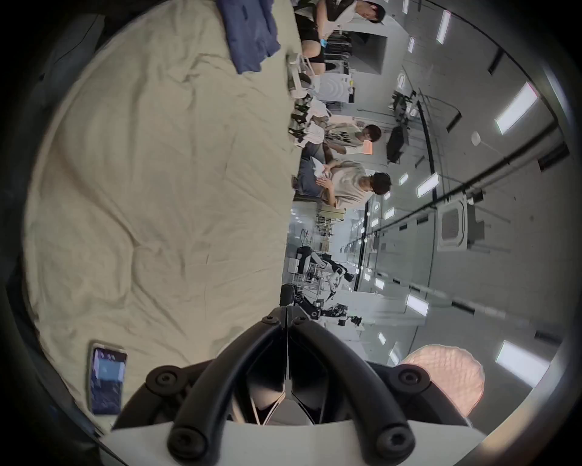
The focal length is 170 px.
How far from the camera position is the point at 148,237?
0.668ft

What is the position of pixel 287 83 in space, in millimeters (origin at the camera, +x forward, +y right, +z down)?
(610, -18, -704)

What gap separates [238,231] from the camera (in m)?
0.484

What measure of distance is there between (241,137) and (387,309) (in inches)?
268.85

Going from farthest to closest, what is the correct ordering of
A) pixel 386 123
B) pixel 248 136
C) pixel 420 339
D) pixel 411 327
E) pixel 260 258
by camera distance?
1. pixel 386 123
2. pixel 411 327
3. pixel 420 339
4. pixel 260 258
5. pixel 248 136

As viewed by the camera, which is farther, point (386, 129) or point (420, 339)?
point (386, 129)

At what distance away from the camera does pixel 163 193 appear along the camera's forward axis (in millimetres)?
221

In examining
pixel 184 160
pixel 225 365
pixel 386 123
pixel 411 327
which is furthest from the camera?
pixel 386 123

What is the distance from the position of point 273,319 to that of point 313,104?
1.129 meters

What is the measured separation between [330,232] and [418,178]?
4508 mm

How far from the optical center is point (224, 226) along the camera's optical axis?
1.344ft

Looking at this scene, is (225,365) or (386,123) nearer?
(225,365)

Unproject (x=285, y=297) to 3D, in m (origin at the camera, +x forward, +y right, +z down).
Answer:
(2.547, -0.096, 0.989)

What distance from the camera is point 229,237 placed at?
0.440m

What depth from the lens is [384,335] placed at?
217.34 inches

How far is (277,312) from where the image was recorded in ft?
0.318

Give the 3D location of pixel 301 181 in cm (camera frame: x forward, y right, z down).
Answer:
(135.1, 8.0, -41.6)

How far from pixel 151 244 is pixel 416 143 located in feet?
28.022

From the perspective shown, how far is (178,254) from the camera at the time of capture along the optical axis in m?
0.271

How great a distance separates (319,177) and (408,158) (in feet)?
23.402

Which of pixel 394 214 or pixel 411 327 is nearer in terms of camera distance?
pixel 411 327

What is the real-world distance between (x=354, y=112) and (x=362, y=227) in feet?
17.192

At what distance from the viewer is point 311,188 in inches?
57.25
